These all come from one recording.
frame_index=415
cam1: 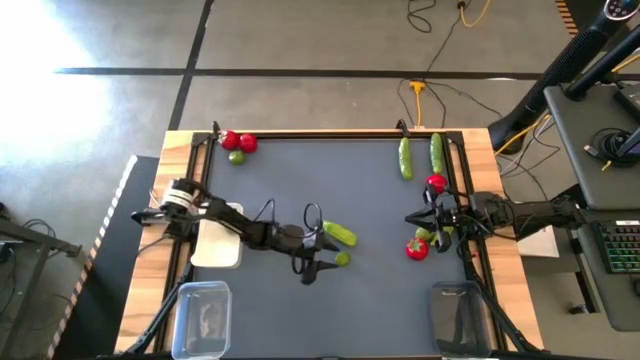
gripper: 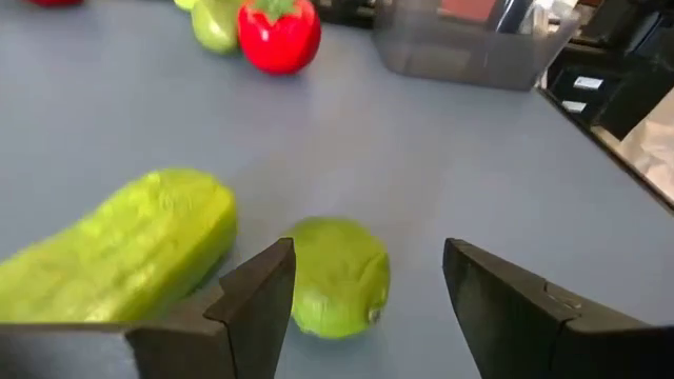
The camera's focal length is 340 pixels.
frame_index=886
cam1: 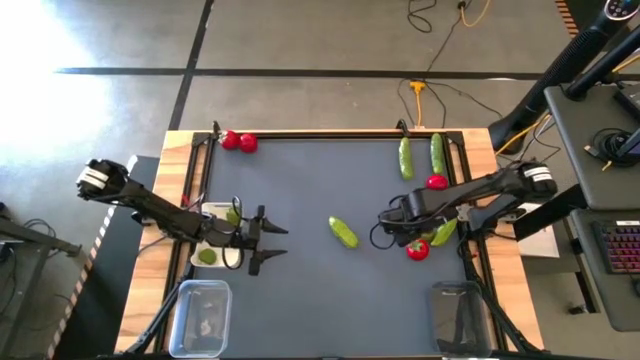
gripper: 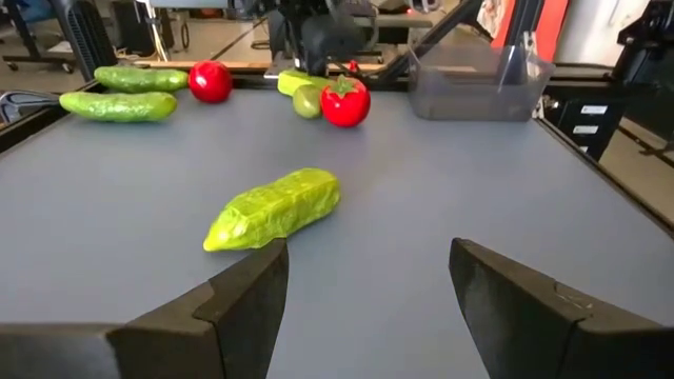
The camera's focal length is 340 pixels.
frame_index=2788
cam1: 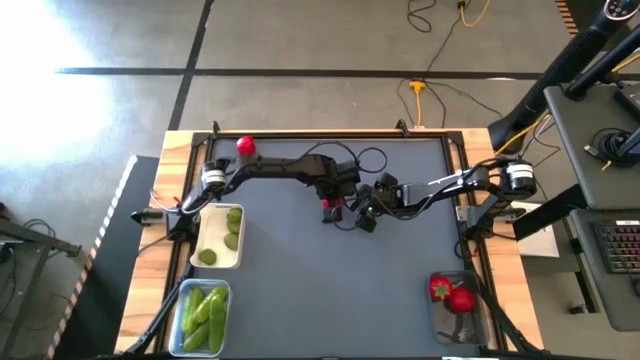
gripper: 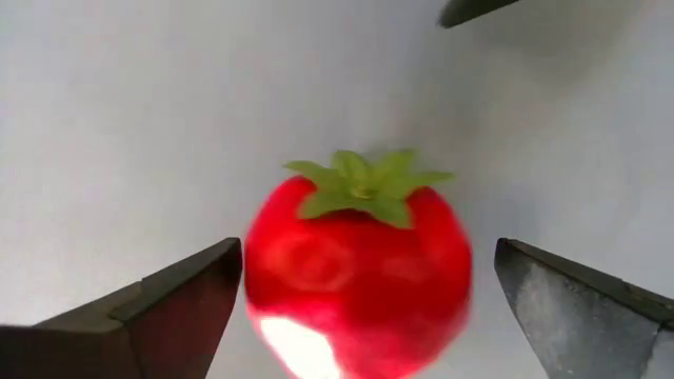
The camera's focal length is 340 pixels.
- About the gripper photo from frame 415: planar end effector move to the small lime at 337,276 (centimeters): 1.1 left, 1.6 down
